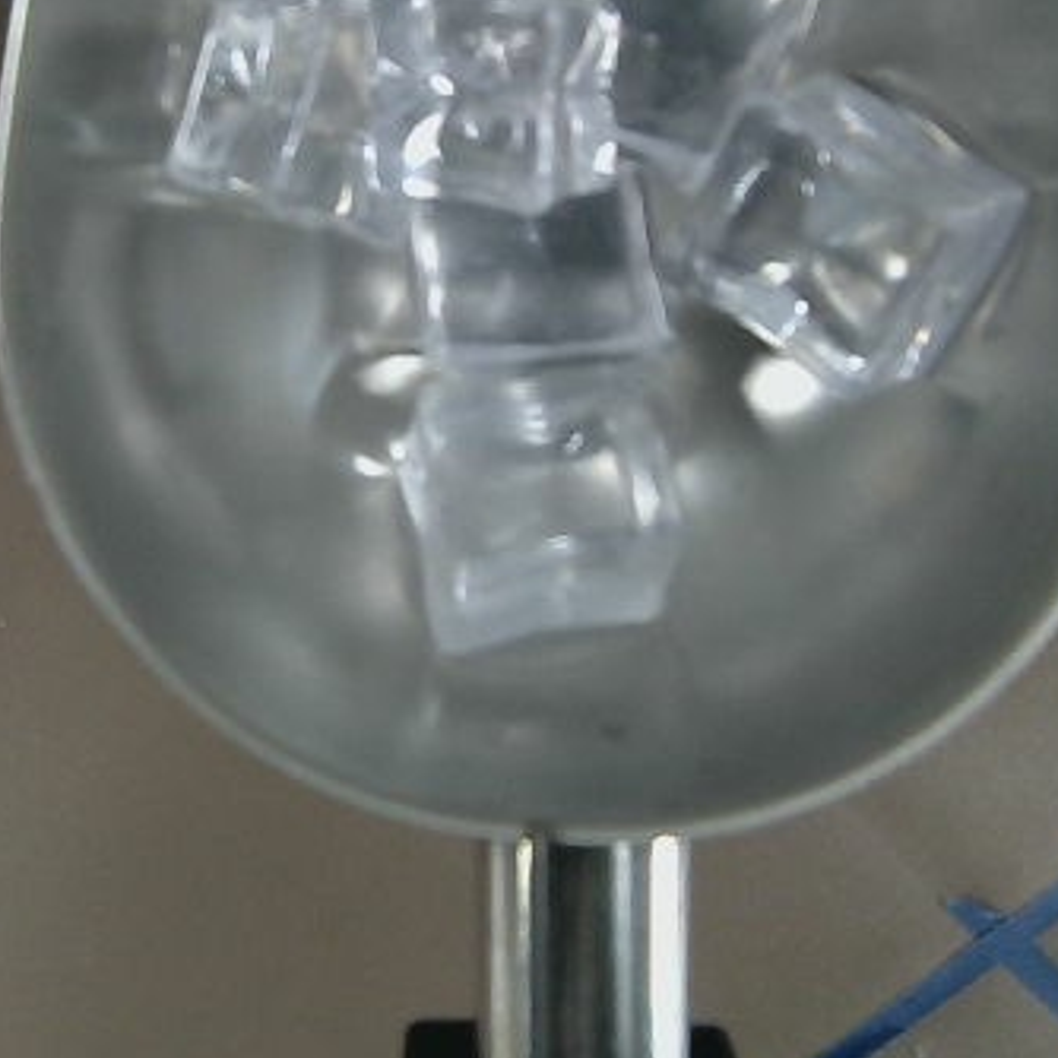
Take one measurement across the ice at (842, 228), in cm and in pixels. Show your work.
True size ≈ 2.8 cm
Opposite edges: (723, 146), (968, 315)
Apparent size = √((968 − 723)² + (315 − 146)²) = 298 px
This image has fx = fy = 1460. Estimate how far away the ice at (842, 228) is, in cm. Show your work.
Distance from the camera = focal length × true size ÷ apparent size = 1460 × 2.8 ÷ 298 = 13.7 cm
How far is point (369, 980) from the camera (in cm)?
35.1
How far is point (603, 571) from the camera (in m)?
0.126
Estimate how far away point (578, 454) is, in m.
0.131
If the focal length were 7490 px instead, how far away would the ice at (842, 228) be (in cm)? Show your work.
Distance from the camera = focal length × true size ÷ apparent size = 7490 × 2.8 ÷ 298 = 70.4 cm
